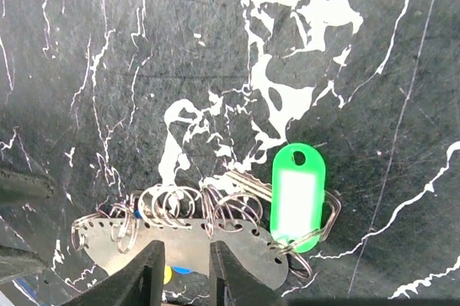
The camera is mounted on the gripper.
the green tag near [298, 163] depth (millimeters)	148
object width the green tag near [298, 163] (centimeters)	2.1
